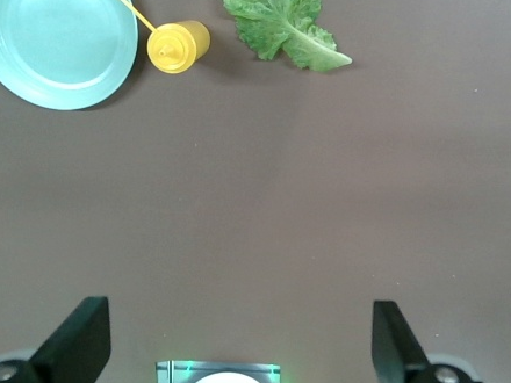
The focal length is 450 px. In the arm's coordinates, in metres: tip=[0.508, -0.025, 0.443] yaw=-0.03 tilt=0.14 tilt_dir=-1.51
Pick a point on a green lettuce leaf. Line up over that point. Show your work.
Green lettuce leaf: pixel (273, 0)
Going straight down, the gripper lands at: (258, 106)
Offset right in the image ~ 0.020 m
Offset up in the image ~ 0.132 m
Image right, in the arm's axes = (cos(yaw), sin(yaw)) = (cos(-0.03), sin(-0.03)) = (1.000, -0.030)
Image up, in the arm's axes = (-sin(yaw), cos(yaw)) = (0.030, 1.000)
Move = offset right * image right + offset up * image up = 0.020 * (1.000, -0.030) + 0.132 * (0.030, 1.000) = (0.024, 0.131) m
New position = tip + move = (0.508, -0.025) + (0.024, 0.131) = (0.532, 0.106) m
Distance to move = sqrt(0.024**2 + 0.131**2) = 0.133 m
Already lined up (within 0.02 m)? 0.133 >= 0.02, so no
